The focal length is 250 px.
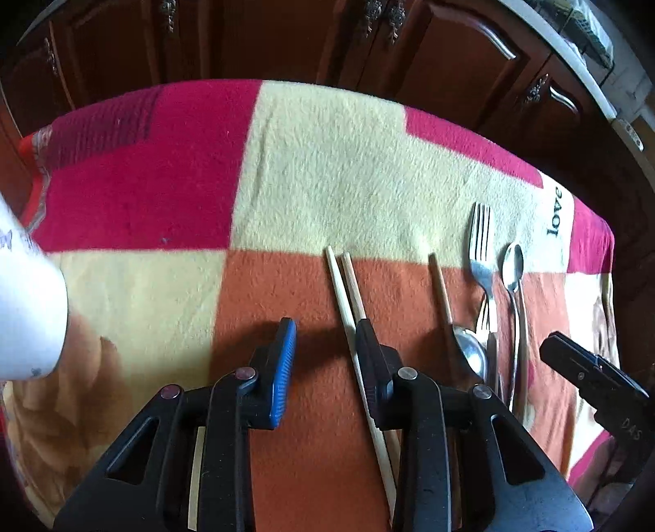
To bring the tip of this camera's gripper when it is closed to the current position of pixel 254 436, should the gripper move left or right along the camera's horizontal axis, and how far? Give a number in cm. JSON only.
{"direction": "left", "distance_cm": 3.5}

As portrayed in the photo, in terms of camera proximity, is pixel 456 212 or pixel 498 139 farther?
pixel 498 139

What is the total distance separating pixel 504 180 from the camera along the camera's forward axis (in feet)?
0.521

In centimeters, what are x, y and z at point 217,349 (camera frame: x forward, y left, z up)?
(11.6, 5.4, -4.2)

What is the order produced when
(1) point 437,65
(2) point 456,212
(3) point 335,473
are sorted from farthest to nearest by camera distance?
(1) point 437,65 > (2) point 456,212 > (3) point 335,473

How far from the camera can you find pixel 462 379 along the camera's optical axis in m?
0.126

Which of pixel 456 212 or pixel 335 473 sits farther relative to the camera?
pixel 456 212

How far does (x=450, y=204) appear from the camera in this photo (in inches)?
6.21

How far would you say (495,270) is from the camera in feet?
0.563

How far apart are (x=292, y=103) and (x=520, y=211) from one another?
0.202 m

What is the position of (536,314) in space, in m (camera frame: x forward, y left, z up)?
(0.167, -0.195, -0.043)

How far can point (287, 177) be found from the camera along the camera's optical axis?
5.30 inches

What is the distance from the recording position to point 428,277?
0.506 feet

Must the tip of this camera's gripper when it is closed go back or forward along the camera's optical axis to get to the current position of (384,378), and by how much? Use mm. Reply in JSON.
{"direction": "back", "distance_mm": 54}

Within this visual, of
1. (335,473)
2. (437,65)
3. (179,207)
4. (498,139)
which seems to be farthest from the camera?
(498,139)

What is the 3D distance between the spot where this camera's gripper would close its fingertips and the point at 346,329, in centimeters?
1.3

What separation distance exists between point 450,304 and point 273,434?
0.434 feet

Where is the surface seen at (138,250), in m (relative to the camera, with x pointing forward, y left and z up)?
(0.123, 0.113, 0.010)

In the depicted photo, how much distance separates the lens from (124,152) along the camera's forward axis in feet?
0.373

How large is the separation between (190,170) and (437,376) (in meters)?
0.189

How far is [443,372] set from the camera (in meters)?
0.132

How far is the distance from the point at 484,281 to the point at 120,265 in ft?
0.802

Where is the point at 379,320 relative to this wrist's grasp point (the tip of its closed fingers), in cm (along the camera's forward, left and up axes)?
(0.7, -3.1, 0.5)

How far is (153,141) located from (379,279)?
0.166 m

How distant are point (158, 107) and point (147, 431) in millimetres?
172

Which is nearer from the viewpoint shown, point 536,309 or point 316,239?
point 316,239

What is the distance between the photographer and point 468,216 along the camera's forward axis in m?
0.164
